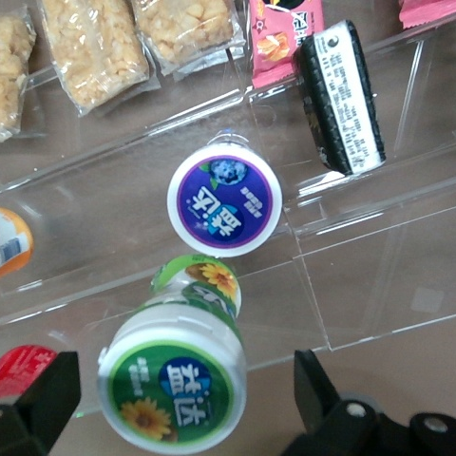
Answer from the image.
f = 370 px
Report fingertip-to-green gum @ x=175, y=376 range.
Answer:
About 2.6 cm
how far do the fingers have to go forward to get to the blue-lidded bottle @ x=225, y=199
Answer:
About 2.6 cm
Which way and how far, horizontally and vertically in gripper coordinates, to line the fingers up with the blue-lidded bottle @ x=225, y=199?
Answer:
1.5 cm right, 6.4 cm up
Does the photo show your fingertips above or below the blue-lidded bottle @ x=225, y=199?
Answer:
Below
